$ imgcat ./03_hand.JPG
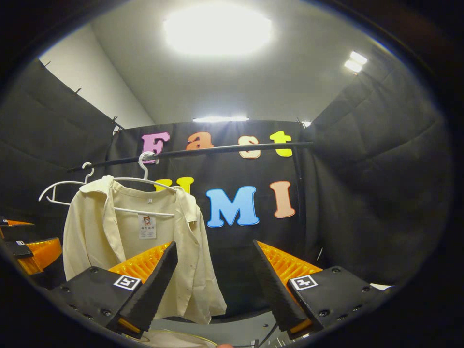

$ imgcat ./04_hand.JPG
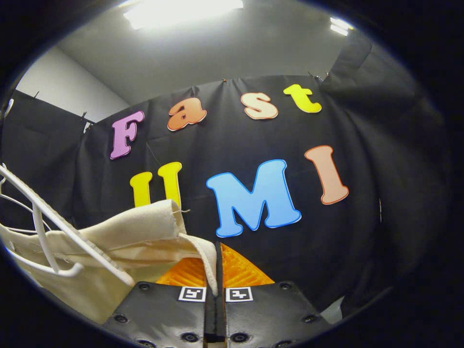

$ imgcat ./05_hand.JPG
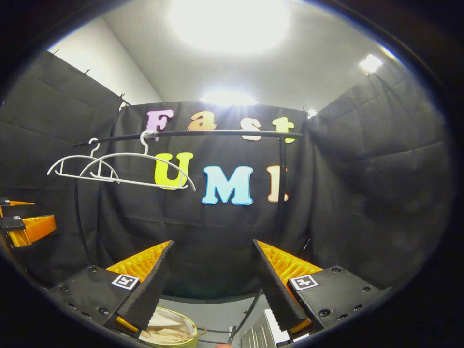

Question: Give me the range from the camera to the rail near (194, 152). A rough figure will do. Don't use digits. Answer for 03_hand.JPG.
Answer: thirty-eight centimetres

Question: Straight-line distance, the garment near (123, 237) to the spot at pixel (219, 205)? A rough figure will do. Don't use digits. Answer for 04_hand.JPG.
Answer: forty-five centimetres

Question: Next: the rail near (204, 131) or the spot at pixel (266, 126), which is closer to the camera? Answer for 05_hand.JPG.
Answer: the rail near (204, 131)

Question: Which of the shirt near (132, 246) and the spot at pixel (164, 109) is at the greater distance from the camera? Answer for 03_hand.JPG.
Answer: the spot at pixel (164, 109)

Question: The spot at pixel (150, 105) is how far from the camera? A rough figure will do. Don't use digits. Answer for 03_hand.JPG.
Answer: two hundred forty centimetres

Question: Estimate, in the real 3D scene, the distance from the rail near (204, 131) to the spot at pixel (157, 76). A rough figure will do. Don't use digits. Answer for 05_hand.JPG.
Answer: two hundred eighty-one centimetres

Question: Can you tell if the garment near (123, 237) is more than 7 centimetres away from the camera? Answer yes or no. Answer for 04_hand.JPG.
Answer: yes

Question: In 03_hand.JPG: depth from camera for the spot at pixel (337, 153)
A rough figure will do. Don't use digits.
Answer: eighty-three centimetres

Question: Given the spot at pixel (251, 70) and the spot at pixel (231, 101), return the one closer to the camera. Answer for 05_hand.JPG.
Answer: the spot at pixel (231, 101)

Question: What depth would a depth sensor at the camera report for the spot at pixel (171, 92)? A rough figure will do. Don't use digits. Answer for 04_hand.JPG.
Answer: eighty-four centimetres

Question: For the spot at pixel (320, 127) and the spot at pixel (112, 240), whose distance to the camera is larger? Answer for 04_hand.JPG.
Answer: the spot at pixel (320, 127)

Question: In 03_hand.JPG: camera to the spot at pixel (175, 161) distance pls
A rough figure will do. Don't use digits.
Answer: one hundred nine centimetres

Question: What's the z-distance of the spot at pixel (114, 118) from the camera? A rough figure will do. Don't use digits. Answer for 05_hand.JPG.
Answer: one hundred four centimetres

